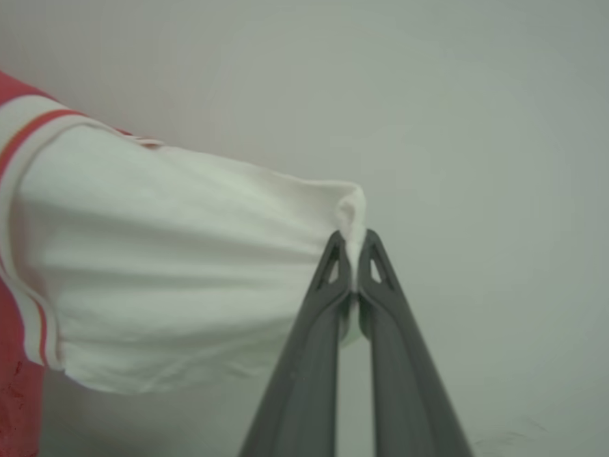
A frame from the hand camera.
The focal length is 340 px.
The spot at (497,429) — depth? The spot at (497,429) is at a depth of 355 mm.
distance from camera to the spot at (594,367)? The distance between the camera and the spot at (594,367) comes out to 311 mm.
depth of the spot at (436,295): The distance between the lens and the spot at (436,295) is 293 mm.
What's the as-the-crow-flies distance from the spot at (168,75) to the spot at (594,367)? The estimated distance from the spot at (594,367) to the spot at (168,75) is 483 mm.
